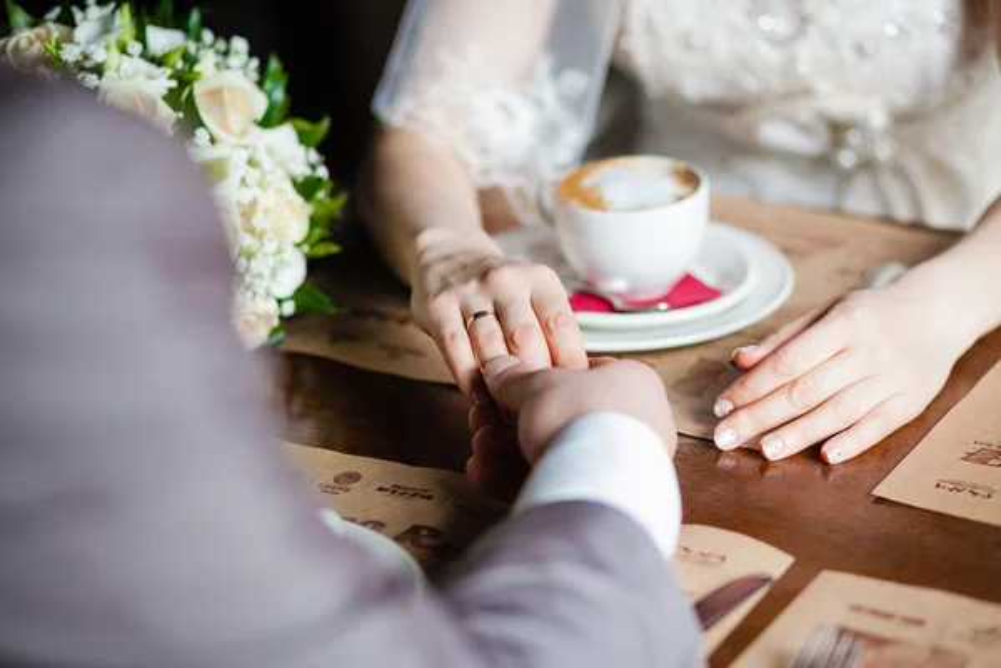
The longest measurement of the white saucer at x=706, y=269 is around 15.9 centimeters.
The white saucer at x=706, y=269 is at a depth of 116.1 centimeters.
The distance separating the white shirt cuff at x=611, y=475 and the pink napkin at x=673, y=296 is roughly 31.0 centimeters.
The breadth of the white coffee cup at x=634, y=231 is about 8.9 centimeters.
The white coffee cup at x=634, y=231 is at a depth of 106.7 centimeters.
